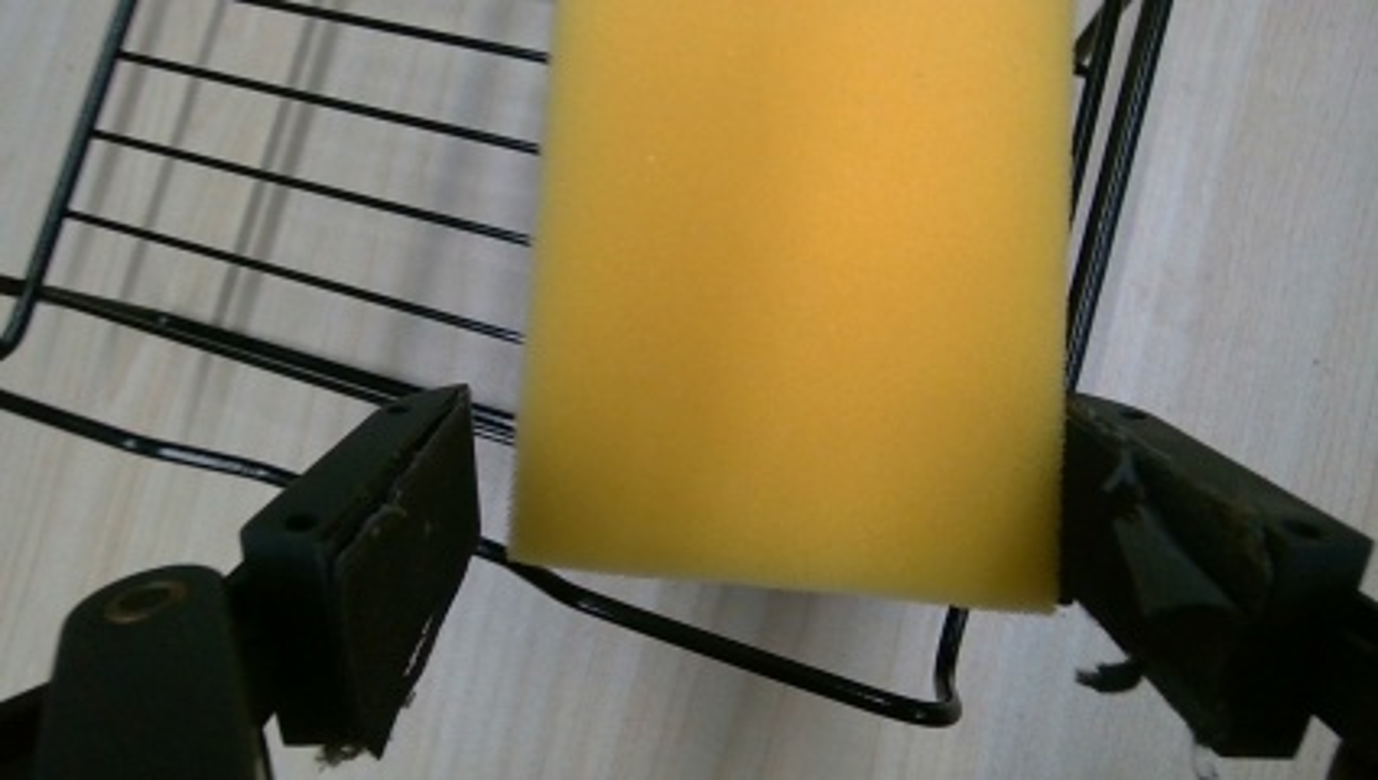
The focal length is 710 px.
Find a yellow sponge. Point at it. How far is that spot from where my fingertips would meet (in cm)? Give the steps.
Where the fingertips would meet: at (749, 437), depth ≈ 11.4 cm
Yellow sponge: at (791, 433), depth ≈ 8.3 cm
Ahead = object depth - fingertip depth = 8.3 - 11.4 = -3.1 cm
Right of the fingertips ≈ 0.2 cm
Down from the fingertips ≈ -0.2 cm
Total distance = sqrt(ahead^2 + right^2 + down^2) = sqrt((-3.1)^2 + 0.2^2 + (-0.2)^2) = 3.1 cm
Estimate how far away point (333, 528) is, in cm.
6.4
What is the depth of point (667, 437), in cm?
8.4
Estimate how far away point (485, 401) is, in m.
0.167
